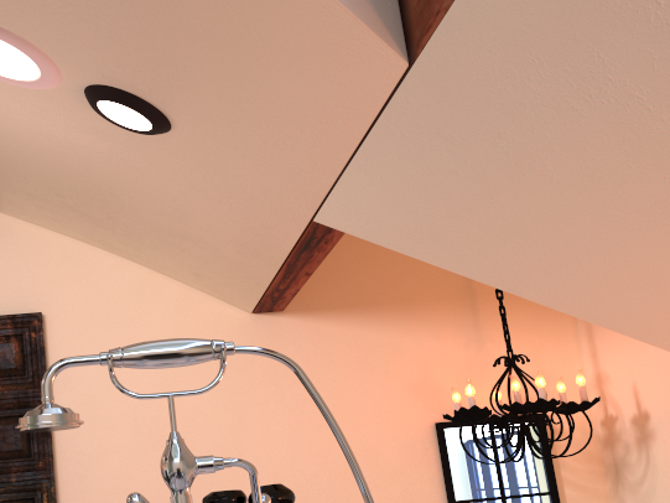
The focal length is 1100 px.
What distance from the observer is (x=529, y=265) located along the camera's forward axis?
222cm

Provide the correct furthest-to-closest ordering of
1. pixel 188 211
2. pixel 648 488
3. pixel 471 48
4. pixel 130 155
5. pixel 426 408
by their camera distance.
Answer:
pixel 426 408 > pixel 648 488 > pixel 188 211 > pixel 130 155 > pixel 471 48

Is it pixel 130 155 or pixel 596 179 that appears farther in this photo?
pixel 130 155

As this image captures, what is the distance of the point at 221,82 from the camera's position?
7.82 feet

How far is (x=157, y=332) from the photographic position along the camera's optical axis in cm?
436

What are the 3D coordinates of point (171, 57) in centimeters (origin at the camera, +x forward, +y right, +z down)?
(236, -35, -42)

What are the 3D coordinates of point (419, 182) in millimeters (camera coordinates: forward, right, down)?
(2315, 172, -142)

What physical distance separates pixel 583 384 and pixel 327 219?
1.58 meters

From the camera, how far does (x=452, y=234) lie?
7.81ft

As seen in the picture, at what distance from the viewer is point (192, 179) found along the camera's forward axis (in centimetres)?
309

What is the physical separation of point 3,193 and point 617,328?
104 inches

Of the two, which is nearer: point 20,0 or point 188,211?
point 20,0

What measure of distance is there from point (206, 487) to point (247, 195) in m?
1.64

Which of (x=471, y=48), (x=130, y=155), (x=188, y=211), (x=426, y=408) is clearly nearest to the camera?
(x=471, y=48)

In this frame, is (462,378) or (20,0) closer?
(20,0)

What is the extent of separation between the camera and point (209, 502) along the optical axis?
2.86 m

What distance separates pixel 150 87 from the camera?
2.56m

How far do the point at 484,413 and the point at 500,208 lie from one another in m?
1.99

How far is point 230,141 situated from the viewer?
106 inches

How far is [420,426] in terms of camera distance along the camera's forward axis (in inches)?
176

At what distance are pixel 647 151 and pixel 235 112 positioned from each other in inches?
43.5

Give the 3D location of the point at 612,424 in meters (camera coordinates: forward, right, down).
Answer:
(4.44, 1.08, 0.68)

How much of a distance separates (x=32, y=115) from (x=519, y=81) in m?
1.74
